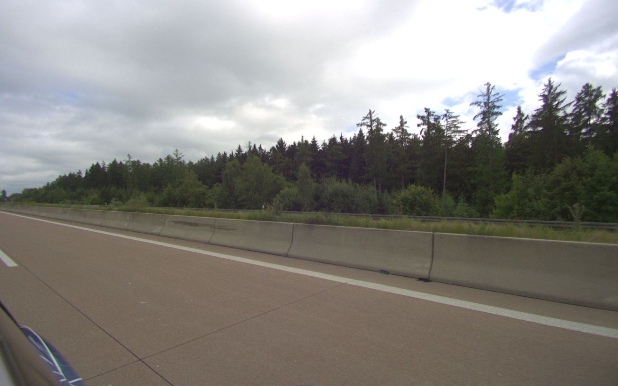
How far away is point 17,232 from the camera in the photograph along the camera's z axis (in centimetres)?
1490

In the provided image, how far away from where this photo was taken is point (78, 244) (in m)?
10.4

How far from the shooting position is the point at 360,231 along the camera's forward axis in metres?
6.81

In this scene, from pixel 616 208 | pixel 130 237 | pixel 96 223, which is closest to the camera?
pixel 130 237

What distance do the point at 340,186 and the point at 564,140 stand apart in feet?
149

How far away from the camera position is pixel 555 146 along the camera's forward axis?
63.0 metres

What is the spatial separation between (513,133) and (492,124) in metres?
19.6

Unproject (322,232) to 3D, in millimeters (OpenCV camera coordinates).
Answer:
(417, 906, 7433)

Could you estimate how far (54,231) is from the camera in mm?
14901

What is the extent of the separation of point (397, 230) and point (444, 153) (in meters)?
74.3

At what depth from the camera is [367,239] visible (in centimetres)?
664

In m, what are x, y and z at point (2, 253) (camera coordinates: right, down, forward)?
(-8.40, 1.66, 8.95)

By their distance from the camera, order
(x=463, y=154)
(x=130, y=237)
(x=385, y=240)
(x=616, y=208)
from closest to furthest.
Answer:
1. (x=385, y=240)
2. (x=130, y=237)
3. (x=616, y=208)
4. (x=463, y=154)

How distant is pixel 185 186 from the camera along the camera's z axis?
78561mm

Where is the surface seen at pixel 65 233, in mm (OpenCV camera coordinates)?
(-10513, 1762, 14137)

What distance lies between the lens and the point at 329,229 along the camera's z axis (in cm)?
731

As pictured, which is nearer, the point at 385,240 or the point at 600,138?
the point at 385,240

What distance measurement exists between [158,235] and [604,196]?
36.5m

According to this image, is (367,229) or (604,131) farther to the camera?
(604,131)

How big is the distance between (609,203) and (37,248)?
4029 cm

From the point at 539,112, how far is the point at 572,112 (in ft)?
17.4

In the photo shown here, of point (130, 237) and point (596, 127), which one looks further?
point (596, 127)

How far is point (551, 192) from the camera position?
32651mm
